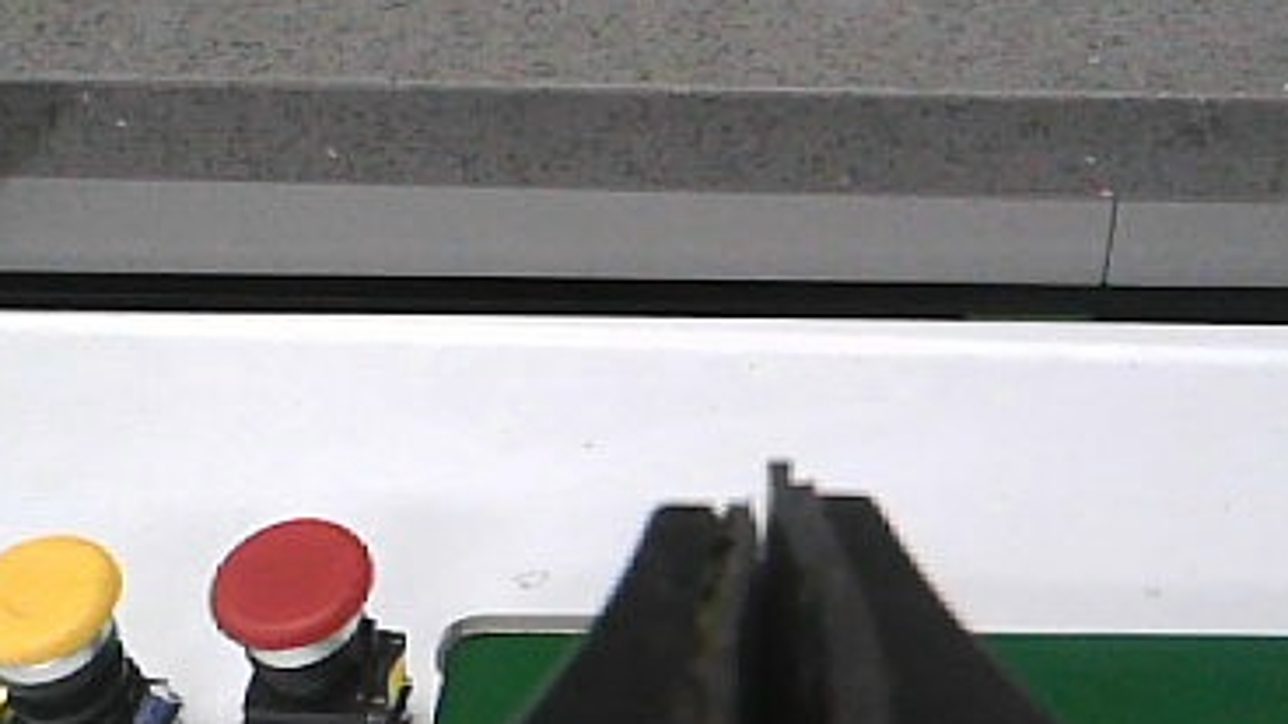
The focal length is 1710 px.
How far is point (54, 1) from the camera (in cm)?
58.7
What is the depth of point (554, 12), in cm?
57.6
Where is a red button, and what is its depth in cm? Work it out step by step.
Location: (295, 582)
Endpoints: (215, 584), (372, 584)
Size in pixels = 372 - 215 = 157 px
Real size ≈ 3.8 cm
Depth = focal length * real size / size in pixels = 1710 * 3.8 / 157 = 41.4 cm
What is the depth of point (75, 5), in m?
0.58
